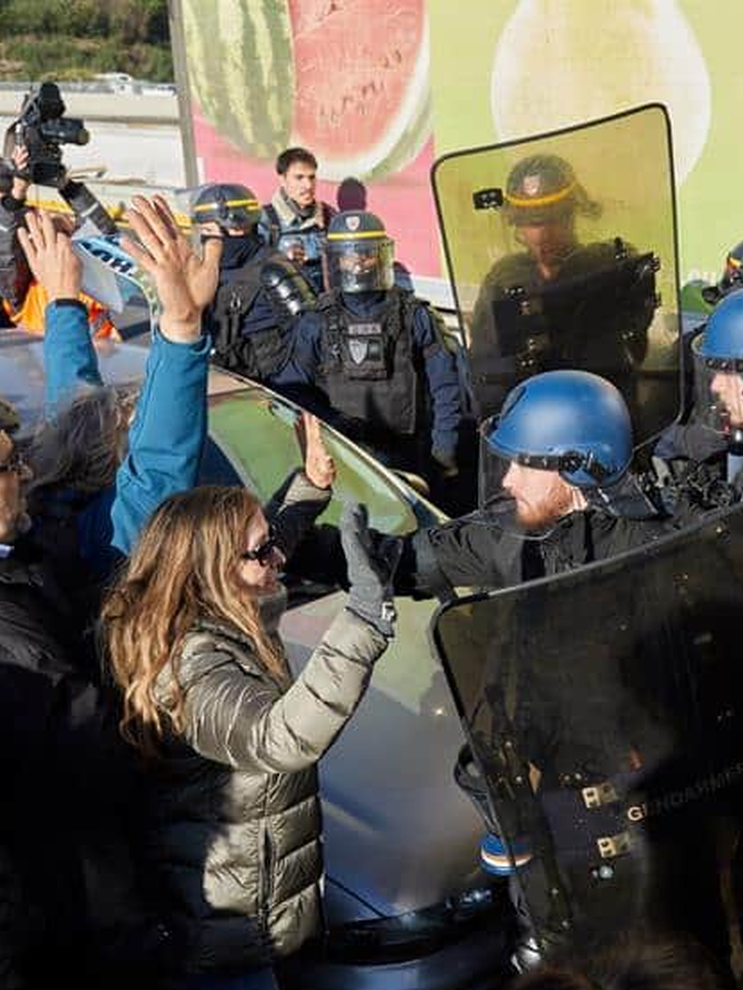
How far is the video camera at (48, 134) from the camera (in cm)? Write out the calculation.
Edges: (64, 101), (18, 174)
Actual size ≈ 29.1 cm
Size in the image = √((64 - 18)² + (174 - 101)²) = 86 px
Focal length ≈ 1380 px
Distance from the camera = focal length · actual size / size in the image = 1380 · 29.1 / 86 = 467.0 cm
